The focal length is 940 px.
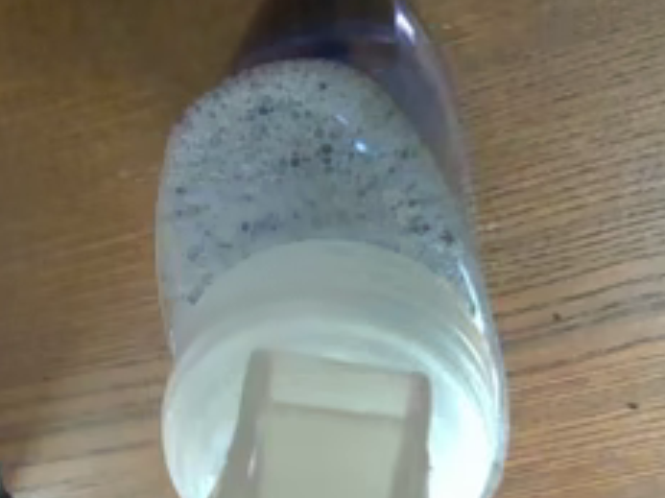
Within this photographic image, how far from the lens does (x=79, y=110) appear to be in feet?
0.758

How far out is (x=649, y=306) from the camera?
0.802 ft

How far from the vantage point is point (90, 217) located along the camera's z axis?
244 millimetres

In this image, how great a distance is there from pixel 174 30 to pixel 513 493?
0.161 meters

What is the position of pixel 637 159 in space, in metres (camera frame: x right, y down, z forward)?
(0.074, -0.022, 0.226)

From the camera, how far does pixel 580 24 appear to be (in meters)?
0.212

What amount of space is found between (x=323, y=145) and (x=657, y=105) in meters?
0.125

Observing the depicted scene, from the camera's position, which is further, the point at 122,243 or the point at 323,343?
the point at 122,243

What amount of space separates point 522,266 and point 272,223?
13.2 centimetres

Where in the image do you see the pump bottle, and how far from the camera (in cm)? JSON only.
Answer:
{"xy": [320, 208], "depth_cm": 12.1}

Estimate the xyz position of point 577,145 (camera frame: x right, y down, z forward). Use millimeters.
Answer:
(59, -25, 226)

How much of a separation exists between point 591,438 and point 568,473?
0.013 meters

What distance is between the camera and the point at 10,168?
0.786 ft

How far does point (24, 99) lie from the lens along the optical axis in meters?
0.230

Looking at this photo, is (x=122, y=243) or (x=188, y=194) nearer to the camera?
(x=188, y=194)

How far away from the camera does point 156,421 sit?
273mm

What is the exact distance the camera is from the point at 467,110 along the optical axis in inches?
8.81
